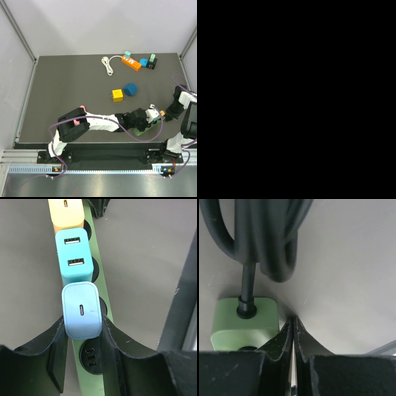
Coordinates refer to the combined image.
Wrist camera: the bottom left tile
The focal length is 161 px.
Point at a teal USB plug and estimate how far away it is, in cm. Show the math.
Pixel: (73, 254)
Endpoints: (70, 228), (78, 281)
Span in pixels = √((78 − 70)² + (281 − 228)²) = 54 px
Actual span ≈ 4.3 cm
Distance from the camera = focal length × actual span / span in pixels = 161 × 4.3 / 54 = 12.8 cm
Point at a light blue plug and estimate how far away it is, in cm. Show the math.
Pixel: (81, 303)
Endpoints: (79, 282), (85, 339)
Span in pixels = √((85 − 79)² + (339 − 282)²) = 57 px
Actual span ≈ 4.5 cm
Distance from the camera = focal length × actual span / span in pixels = 161 × 4.5 / 57 = 12.7 cm
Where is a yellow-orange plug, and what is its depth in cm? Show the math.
Pixel: (67, 213)
Endpoints: (51, 216), (83, 210)
Span in pixels = √((83 − 51)² + (216 − 210)²) = 33 px
Actual span ≈ 2.7 cm
Distance from the camera = focal length × actual span / span in pixels = 161 × 2.7 / 33 = 13.2 cm
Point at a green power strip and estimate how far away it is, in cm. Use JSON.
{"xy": [88, 385], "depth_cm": 16.6}
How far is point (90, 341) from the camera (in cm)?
16.4
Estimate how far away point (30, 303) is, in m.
0.201
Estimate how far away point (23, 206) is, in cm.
21.6
